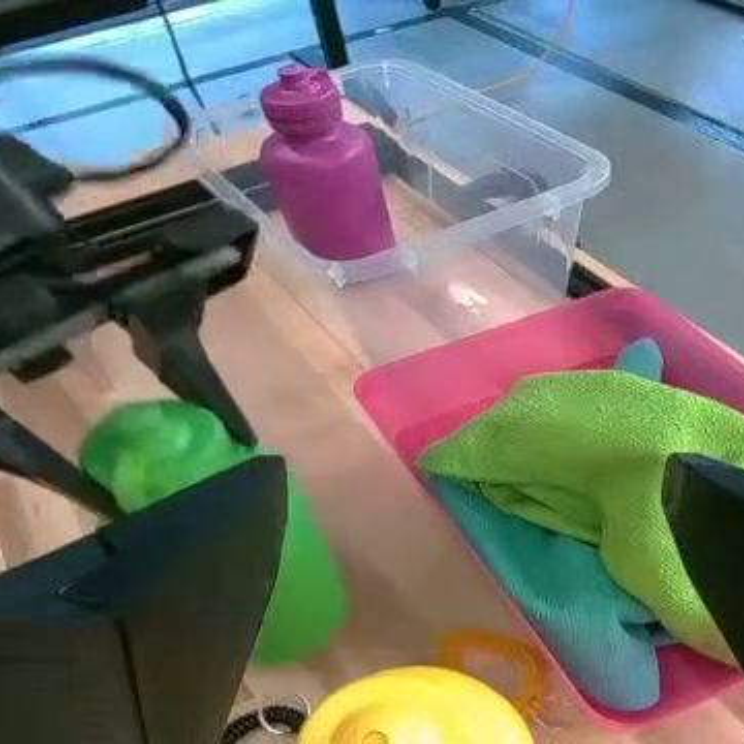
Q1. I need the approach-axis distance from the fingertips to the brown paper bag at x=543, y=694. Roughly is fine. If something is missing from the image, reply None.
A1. None

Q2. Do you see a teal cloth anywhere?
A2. Yes.

